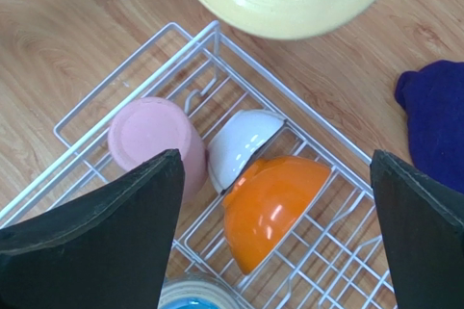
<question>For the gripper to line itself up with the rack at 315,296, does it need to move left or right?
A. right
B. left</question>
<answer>A</answer>
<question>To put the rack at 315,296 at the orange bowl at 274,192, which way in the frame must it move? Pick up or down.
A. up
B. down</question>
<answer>A</answer>
